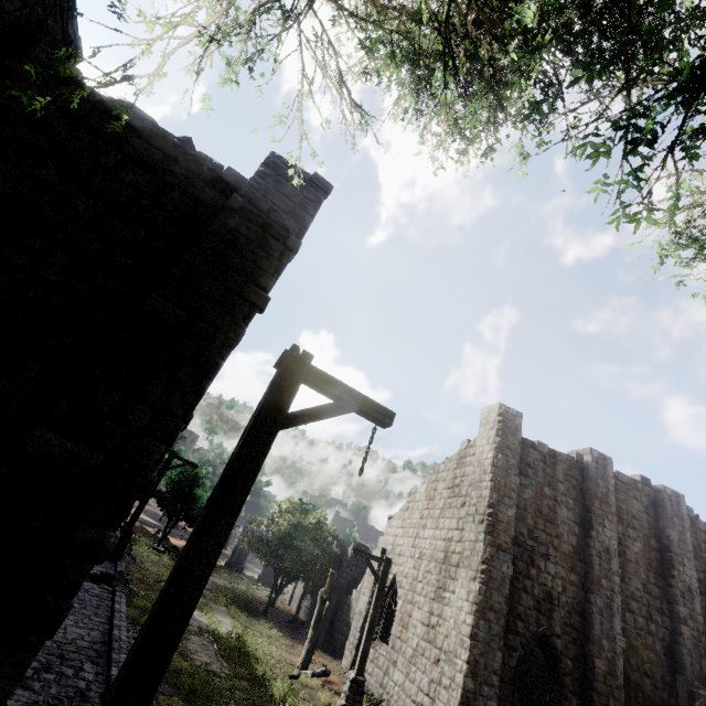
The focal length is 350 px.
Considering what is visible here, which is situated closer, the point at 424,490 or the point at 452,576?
the point at 452,576

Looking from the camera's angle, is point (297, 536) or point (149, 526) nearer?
point (297, 536)

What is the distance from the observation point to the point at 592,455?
648 inches

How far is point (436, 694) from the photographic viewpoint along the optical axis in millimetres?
12375

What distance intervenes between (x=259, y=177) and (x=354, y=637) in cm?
2260

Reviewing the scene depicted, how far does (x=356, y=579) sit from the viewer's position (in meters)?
24.6

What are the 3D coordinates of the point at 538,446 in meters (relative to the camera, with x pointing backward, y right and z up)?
(-16.27, 8.56, -4.30)

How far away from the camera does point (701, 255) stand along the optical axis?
12.7ft

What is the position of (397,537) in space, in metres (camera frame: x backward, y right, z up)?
(-20.41, 2.58, -10.68)

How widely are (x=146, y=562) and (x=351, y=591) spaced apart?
1560 centimetres

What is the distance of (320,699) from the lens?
39.5 feet

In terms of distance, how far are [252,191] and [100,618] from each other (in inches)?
421

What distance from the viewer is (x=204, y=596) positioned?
22688 mm

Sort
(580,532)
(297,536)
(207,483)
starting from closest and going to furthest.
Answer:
1. (580,532)
2. (297,536)
3. (207,483)

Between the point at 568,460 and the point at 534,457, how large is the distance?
74.9 inches

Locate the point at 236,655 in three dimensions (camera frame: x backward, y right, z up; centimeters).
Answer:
(-1324, -437, -1136)

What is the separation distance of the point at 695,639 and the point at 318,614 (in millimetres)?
15313

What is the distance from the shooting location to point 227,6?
2906 mm

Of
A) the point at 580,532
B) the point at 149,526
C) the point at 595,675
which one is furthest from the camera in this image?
the point at 149,526

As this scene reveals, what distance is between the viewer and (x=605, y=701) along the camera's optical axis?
12195 mm

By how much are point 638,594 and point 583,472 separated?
4.93 meters

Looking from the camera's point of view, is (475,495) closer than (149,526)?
Yes

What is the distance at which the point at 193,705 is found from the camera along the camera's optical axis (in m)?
8.53
